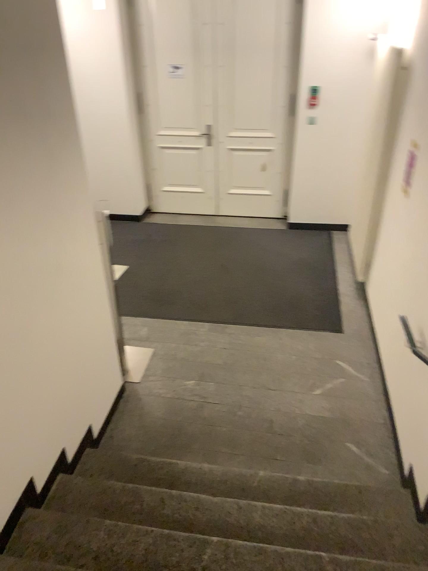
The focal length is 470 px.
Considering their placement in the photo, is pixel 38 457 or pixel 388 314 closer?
pixel 38 457

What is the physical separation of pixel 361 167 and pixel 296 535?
115 inches

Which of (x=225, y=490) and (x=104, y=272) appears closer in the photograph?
(x=225, y=490)

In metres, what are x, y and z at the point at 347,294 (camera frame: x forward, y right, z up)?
(4.56, 1.30, -0.15)

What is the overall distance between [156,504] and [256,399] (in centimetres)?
122

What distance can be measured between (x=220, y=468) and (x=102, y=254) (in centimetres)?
151

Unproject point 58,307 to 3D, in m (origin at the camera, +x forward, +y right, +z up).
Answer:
(2.43, -0.80, -0.15)

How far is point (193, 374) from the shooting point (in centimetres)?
367

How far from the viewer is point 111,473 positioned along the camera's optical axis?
268cm

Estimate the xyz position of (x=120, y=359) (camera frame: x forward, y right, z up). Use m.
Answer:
(3.55, -0.70, -0.60)

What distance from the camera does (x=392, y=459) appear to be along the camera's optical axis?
2863 millimetres

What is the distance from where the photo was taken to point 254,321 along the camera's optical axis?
4219 millimetres

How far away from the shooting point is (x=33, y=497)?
7.56ft

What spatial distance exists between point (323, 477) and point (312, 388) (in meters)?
0.83

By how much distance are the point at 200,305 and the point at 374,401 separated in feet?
5.82

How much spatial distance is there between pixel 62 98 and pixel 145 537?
210 centimetres

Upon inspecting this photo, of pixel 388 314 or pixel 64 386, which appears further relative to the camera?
pixel 388 314

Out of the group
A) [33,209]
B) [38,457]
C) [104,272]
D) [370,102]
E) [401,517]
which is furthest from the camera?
[370,102]

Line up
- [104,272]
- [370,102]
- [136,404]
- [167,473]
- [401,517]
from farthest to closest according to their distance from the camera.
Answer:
[370,102] > [136,404] > [104,272] > [167,473] > [401,517]

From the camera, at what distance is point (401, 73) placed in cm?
305

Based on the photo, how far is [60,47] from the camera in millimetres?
2248

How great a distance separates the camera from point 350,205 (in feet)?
14.2

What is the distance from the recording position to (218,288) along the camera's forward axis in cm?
472
